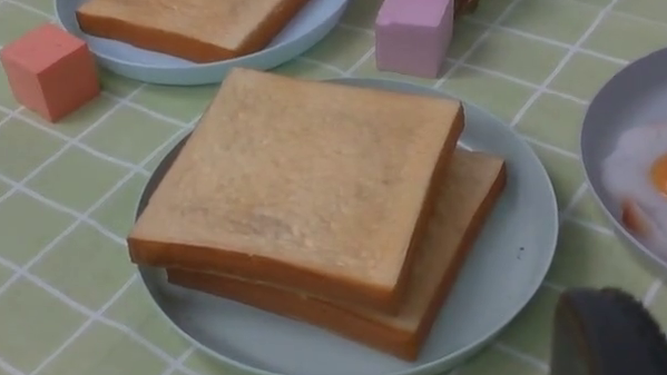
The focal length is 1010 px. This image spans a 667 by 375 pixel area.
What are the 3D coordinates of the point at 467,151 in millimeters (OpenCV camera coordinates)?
(62, -17, 474)

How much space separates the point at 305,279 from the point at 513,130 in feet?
0.450

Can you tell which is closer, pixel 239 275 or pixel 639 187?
pixel 239 275

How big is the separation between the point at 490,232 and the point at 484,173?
0.088ft

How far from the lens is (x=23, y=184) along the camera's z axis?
506 mm

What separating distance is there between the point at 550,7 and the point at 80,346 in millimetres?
328

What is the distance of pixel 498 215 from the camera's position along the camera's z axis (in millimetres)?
463

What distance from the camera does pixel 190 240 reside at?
41.1 cm

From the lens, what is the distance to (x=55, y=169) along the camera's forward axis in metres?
0.513

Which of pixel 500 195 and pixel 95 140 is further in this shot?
pixel 95 140

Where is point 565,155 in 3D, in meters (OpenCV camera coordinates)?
(0.111, -0.016, 0.494)

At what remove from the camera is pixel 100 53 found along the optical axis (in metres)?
0.550

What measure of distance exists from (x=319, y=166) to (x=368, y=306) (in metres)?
0.070

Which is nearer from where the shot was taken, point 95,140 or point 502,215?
point 502,215

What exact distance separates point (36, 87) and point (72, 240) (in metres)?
0.101

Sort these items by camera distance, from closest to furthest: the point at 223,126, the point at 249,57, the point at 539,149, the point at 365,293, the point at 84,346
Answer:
the point at 365,293 → the point at 84,346 → the point at 223,126 → the point at 539,149 → the point at 249,57

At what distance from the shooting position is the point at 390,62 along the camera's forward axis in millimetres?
548

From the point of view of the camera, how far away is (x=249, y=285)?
0.427m

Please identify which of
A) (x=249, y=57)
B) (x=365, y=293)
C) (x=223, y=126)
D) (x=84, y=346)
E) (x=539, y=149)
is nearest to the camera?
(x=365, y=293)

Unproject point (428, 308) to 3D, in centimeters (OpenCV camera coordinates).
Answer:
(3.7, 4.8, 40.8)

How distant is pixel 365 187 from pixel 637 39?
0.707 feet

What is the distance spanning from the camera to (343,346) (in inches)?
16.43

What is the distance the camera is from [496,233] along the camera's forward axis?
0.457 m
